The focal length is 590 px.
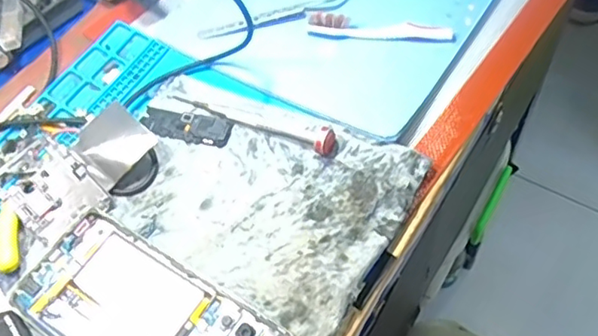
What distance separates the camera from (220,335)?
31.8cm

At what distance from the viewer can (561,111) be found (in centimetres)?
136.1

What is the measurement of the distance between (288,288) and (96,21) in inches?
11.48

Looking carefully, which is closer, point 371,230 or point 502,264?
point 371,230

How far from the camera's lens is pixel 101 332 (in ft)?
1.06

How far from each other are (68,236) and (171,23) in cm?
19.6

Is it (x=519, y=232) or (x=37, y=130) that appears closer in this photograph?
(x=37, y=130)

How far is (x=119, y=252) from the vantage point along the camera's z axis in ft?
1.14

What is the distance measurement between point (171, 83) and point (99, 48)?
7.0 centimetres

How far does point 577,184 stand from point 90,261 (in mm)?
1197

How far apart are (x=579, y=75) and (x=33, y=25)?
4.238 ft

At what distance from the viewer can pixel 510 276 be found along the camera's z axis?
1.52m

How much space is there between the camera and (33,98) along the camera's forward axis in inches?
17.02

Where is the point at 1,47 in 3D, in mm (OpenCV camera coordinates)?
(-222, -90, 441)

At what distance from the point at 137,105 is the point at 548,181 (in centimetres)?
110.1

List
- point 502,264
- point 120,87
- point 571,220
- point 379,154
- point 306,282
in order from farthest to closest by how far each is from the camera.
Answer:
point 502,264
point 571,220
point 120,87
point 379,154
point 306,282

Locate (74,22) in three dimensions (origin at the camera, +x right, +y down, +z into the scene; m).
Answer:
(-0.187, -0.122, 0.493)

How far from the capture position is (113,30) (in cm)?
45.8

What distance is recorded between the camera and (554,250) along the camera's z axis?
1415mm

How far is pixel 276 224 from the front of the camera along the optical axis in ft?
1.18

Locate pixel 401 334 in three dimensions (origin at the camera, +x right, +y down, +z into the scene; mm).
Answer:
(98, 159, 565)

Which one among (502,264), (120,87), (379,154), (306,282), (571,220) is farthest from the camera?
(502,264)

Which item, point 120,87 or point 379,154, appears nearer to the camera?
point 379,154
